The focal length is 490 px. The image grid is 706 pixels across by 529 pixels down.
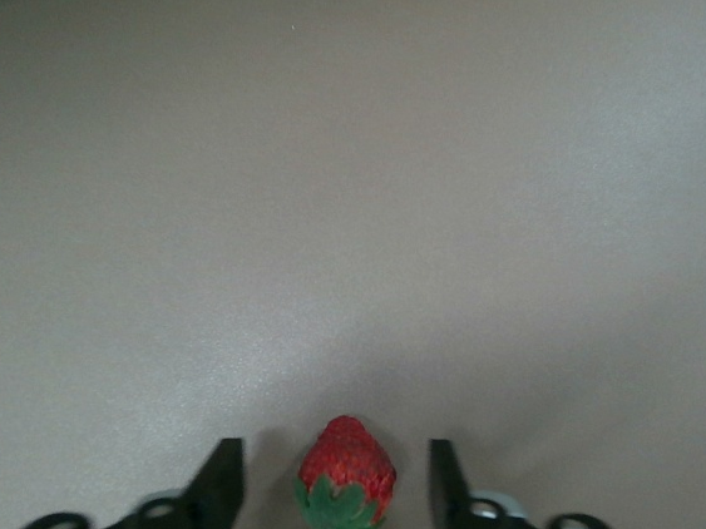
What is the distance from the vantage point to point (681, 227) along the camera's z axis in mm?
206

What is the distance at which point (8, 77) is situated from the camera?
8.27 inches

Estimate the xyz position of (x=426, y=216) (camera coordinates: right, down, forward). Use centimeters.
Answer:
(3.1, -2.0, 20.1)

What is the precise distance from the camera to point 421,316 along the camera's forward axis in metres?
0.19

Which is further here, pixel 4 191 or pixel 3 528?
pixel 4 191

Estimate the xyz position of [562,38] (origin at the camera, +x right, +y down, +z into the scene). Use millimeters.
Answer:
(101, -109, 232)

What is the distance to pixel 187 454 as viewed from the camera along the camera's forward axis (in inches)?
6.66

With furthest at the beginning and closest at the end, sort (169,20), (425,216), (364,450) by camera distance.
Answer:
(169,20)
(425,216)
(364,450)

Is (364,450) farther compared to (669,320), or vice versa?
(669,320)

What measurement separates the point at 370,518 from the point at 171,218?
0.13m

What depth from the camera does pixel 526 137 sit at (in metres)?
0.21

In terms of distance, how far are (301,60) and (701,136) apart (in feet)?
0.61

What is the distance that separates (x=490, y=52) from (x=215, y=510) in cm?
21.8

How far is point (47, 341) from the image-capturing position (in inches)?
7.02

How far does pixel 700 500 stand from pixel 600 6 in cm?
22.5

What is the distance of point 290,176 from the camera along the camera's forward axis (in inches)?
8.01

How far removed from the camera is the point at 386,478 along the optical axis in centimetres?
15.3

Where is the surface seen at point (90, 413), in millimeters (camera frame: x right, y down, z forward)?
(-93, 53, 172)

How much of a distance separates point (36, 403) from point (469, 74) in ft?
0.72

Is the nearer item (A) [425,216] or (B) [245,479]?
(B) [245,479]

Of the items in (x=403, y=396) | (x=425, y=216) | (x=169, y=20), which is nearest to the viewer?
(x=403, y=396)

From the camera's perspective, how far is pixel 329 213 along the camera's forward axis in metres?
0.20

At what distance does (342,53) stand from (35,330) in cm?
17.0
